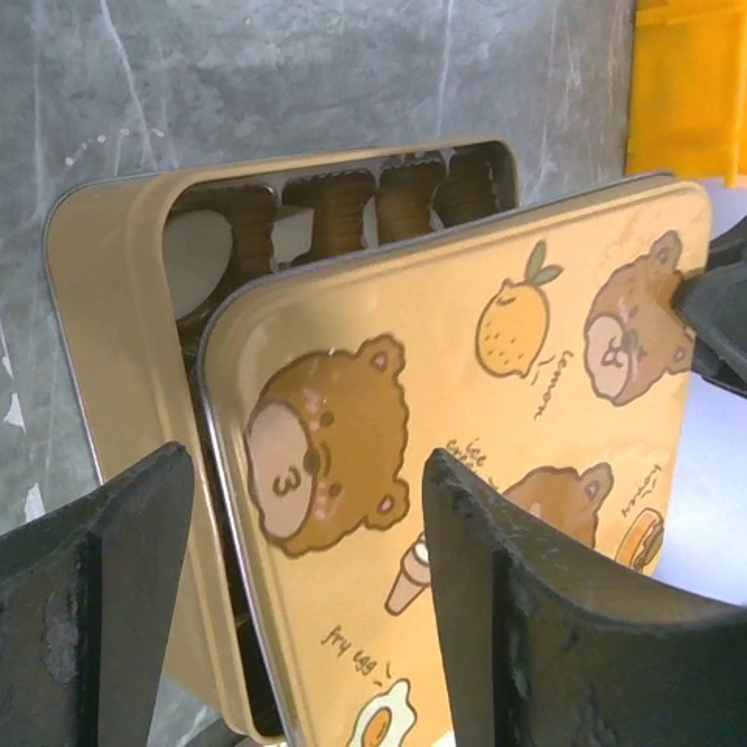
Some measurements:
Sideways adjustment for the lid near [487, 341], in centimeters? 4.9 right
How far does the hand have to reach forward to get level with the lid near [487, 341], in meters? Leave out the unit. 0.047
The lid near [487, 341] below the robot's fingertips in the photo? no
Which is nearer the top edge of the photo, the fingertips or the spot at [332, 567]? the fingertips
